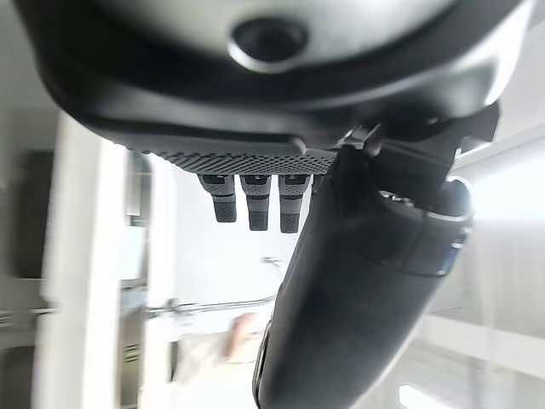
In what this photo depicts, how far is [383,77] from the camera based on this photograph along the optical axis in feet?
0.153

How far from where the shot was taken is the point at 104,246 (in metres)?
0.400

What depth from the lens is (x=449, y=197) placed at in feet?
0.191

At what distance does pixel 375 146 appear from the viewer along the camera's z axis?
0.185 feet

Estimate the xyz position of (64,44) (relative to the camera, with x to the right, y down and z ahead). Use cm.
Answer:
(-3.8, -3.0, 4.4)

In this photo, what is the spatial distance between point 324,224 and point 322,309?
0.024 meters

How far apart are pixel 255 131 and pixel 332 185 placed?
23 mm

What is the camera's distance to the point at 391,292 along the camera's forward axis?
0.065 meters

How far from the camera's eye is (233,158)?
8.1cm

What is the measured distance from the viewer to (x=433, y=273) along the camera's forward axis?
62mm

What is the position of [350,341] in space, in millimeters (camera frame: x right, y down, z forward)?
(19, 36, 74)

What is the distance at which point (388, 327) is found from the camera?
0.229 ft

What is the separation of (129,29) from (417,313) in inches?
3.43

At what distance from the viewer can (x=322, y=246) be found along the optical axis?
6.7 cm

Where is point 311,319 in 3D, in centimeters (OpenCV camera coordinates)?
(0.8, 3.0, 7.4)

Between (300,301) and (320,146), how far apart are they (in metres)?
0.044

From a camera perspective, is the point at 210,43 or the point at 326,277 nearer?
the point at 210,43

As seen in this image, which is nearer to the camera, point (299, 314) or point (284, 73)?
point (284, 73)

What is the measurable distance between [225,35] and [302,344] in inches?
3.12

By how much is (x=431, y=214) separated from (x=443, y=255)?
0.43 inches
